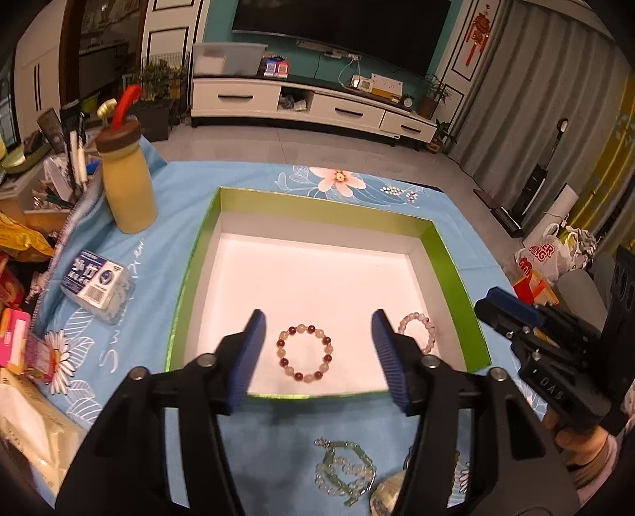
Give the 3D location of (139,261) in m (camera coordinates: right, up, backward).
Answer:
(-0.211, -0.012, -0.234)

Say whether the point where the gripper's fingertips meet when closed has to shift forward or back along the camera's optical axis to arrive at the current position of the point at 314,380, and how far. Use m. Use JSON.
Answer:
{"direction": "forward", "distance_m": 0.073}

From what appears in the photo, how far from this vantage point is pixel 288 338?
226 mm

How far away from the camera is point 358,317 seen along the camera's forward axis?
26.3 cm

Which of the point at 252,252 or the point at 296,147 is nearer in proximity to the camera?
the point at 252,252

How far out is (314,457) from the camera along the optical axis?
0.155m

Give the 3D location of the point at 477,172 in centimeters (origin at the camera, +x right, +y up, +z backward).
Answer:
(165.2, 81.7, -202.7)

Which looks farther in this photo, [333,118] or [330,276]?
[333,118]

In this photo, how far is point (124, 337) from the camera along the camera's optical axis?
0.174 meters

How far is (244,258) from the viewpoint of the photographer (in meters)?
0.277

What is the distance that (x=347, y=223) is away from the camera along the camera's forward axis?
29.5cm

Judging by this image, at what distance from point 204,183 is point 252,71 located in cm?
140.9

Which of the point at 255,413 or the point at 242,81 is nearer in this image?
the point at 255,413

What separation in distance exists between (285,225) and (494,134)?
2544 millimetres

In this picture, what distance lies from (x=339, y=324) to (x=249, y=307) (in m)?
0.096

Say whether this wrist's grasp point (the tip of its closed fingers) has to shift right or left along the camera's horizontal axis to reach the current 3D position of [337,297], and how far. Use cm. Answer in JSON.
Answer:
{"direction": "right", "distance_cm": 2.3}

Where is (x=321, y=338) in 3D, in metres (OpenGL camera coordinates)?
(0.004, -0.087, -0.234)

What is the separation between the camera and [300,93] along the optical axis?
1525mm

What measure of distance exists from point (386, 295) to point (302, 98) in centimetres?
175.1

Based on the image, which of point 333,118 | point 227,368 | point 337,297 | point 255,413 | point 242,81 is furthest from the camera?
point 333,118

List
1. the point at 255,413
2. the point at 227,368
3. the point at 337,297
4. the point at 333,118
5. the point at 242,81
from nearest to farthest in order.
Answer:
1. the point at 227,368
2. the point at 255,413
3. the point at 337,297
4. the point at 242,81
5. the point at 333,118

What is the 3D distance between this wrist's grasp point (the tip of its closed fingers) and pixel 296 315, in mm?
122

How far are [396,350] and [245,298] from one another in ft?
0.629

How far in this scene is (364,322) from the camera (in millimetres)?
260

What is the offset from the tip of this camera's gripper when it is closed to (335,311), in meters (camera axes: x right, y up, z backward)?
(0.020, -0.031, -0.131)

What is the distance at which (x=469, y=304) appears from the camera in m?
0.219

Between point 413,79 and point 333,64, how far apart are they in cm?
77.4
